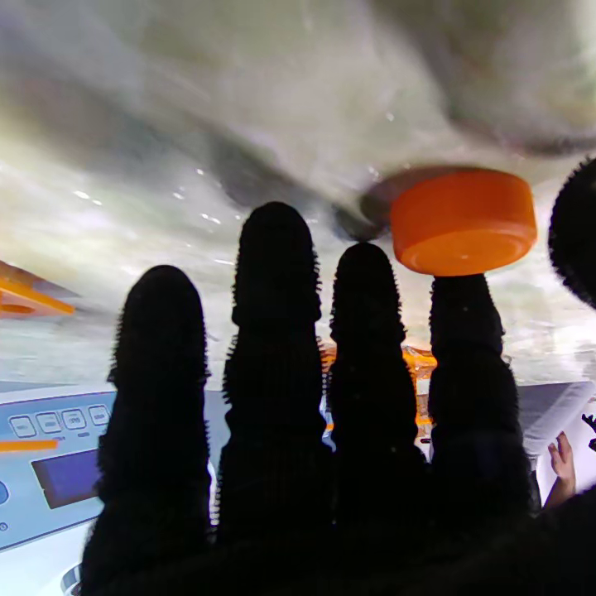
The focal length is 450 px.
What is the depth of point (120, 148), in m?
0.08
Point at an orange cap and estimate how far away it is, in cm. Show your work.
Location: (463, 220)
Endpoints: (391, 234), (534, 212)
Apparent size = sqrt((534 - 391)**2 + (234 - 212)**2) = 145 px
True size ~ 3.1 cm
Distance from the camera = focal length * true size / apparent size = 450 * 3.1 / 145 = 9.6 cm
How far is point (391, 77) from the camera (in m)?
0.07
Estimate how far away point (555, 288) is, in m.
0.19
